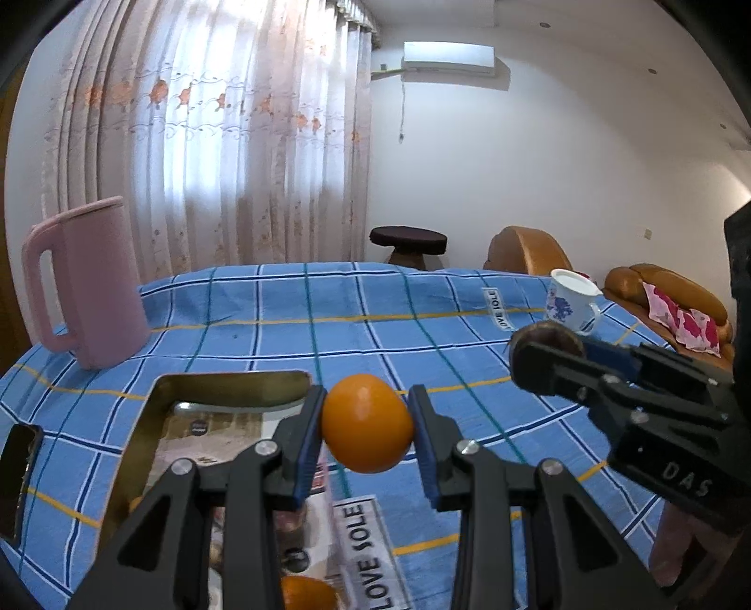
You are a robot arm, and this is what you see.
[request] Taking the orange located at 367,423 as the fixed target, in which direction, right or left, must the open metal tin located at 226,390 travel within the frame?
[reply] Right.
[request] If the open metal tin located at 226,390 were pushed to the orange located at 367,423, would it move closer to the viewer or farther from the viewer?
[reply] Closer.
[request] Is the orange located at 367,423 narrower than 0.02 metres or not? (yes/no)
[reply] No.
